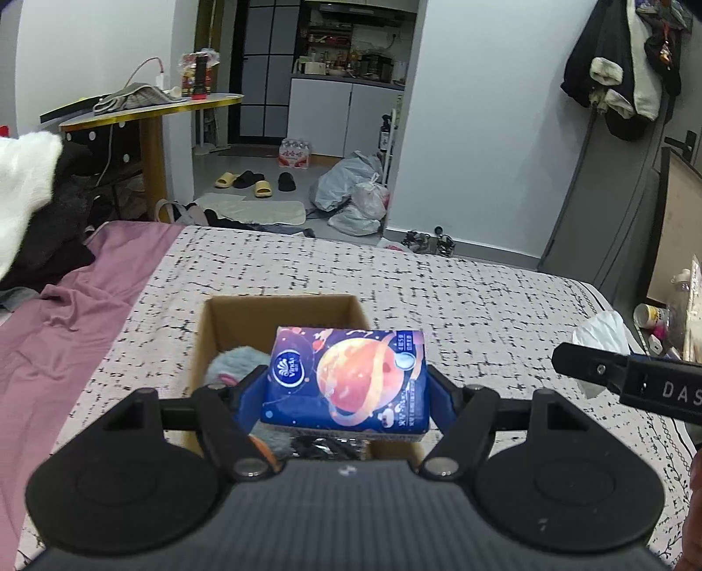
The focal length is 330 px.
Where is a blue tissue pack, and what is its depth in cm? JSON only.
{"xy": [337, 381], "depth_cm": 13.1}
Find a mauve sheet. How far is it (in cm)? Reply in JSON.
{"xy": [127, 248], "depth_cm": 51.9}
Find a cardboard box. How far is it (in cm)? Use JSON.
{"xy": [232, 322], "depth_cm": 31.9}
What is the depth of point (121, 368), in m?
0.329
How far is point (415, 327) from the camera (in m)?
0.449
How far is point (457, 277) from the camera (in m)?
0.571
